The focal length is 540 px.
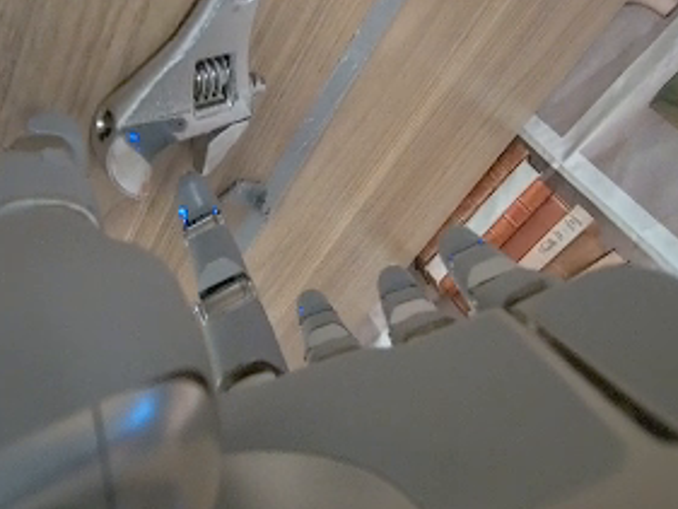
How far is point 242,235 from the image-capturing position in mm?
276

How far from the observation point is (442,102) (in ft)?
1.087

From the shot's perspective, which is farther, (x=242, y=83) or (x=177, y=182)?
(x=177, y=182)

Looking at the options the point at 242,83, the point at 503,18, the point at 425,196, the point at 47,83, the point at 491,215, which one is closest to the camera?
the point at 47,83

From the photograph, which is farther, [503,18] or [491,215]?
[491,215]

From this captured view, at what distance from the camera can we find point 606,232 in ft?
1.468

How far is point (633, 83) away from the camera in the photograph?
0.426 meters

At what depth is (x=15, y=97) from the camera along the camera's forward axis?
0.451 ft

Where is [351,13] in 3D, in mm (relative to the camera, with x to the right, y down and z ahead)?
(4, -90, 216)

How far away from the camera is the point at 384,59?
257mm

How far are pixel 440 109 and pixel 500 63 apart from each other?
0.168 ft

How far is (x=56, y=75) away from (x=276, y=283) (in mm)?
221

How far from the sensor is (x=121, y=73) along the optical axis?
0.158 metres

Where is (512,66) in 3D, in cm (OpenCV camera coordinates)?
(10.9, -11.4, 36.7)

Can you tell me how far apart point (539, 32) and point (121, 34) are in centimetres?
28.9

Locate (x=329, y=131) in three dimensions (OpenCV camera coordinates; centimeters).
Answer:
(-0.6, -5.7, 26.8)

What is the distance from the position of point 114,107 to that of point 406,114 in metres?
0.187

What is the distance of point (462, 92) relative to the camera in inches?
13.44

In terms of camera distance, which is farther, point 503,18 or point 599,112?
point 599,112

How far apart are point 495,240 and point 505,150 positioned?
70 mm

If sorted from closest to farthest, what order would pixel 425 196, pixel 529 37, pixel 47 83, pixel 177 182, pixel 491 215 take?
pixel 47 83 → pixel 177 182 → pixel 529 37 → pixel 425 196 → pixel 491 215

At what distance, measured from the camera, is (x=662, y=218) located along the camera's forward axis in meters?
0.429
